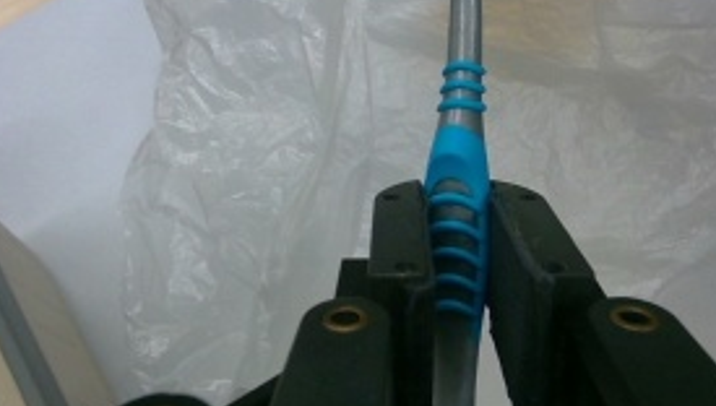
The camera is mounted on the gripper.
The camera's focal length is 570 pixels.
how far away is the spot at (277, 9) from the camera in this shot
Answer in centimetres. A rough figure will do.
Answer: 19 centimetres or so.
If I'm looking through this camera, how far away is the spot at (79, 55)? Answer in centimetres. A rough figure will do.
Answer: The camera is 35 centimetres from the spot at (79, 55).
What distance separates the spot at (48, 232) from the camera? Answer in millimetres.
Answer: It's roughly 287 millimetres from the lens.
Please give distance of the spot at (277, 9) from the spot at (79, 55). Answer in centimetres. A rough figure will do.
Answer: The distance is about 21 centimetres.
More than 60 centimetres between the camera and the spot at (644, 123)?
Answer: Nope
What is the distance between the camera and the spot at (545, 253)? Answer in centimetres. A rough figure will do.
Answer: About 8 centimetres from the camera.
